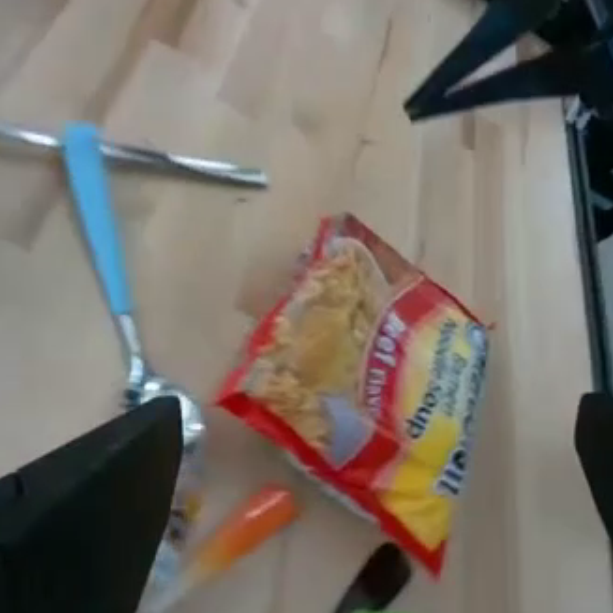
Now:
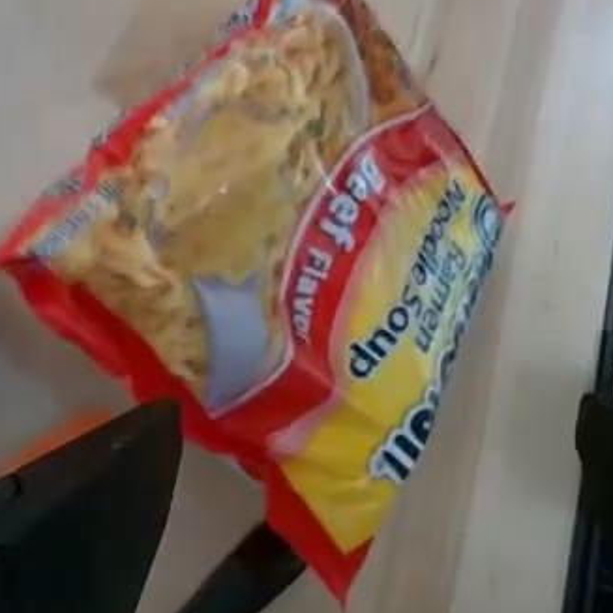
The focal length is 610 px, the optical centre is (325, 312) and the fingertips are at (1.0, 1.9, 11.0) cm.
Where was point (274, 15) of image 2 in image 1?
[325, 251]
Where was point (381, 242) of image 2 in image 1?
[410, 359]
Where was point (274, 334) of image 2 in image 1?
[362, 418]
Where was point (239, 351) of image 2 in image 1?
[345, 430]
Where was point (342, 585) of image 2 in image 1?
[433, 571]
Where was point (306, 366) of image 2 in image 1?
[383, 434]
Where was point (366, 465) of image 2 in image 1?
[431, 489]
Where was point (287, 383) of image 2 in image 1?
[374, 444]
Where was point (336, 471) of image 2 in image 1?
[413, 495]
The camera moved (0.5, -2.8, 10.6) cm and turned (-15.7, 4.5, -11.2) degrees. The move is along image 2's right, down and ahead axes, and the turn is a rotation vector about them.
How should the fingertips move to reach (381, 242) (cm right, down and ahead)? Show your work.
In image 1: (410, 359)
Lens distortion: small
Without the rotation = (410, 359) rotated by (15.7, -4.5, 11.2) degrees = (368, 203)
Parallax in y = 203 - 242 = -39 px
Pixels from centre = 203 - 312 = -109 px
Depth = (focal length × move down - pixels from centre × move ahead) / parallax = (610 × (-2.8) - (-109) × 10.6) / (-39) = (-1708 - (-1155.4)) / (-39) = -552.6 / (-39) = 14.2 cm
Right of the camera = (x - centre x) × depth / focal length = (381 - 325) × 14.2 / 610 = 1.3 cm
Down from the camera = (y - centre y) × depth / focal length = (242 - 312) × 14.2 / 610 = -1.6 cm
From the fingertips = (right, down, depth) - fingertips = (1.3, -1.6, 14.2) - (1.0, 1.9, 11.0) = (0.3, -3.5, 3.2) cm
Between the fingers? no
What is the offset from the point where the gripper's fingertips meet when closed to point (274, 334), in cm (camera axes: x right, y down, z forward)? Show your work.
In image 1: (362, 418)
Lens distortion: small
Without the rotation = (362, 418) rotated by (15.7, -4.5, 11.2) degrees = (309, 251)
Parallax in y = 251 - 334 = -83 px
Pixels from centre = 251 - 312 = -61 px
Depth = (focal length × move down - pixels from centre × move ahead) / parallax = (610 × (-2.8) - (-61) × 10.6) / (-83) = (-1708 - (-646.6)) / (-83) = -1061.4 / (-83) = 12.8 cm
Right of the camera = (x - centre x) × depth / focal length = (274 - 325) × 12.8 / 610 = -1.1 cm
Down from the camera = (y - centre y) × depth / focal length = (334 - 312) × 12.8 / 610 = 0.5 cm
From the fingertips = (right, down, depth) - fingertips = (-1.1, 0.5, 12.8) - (1.0, 1.9, 11.0) = (-2.1, -1.4, 1.8) cm
Between the fingers? no
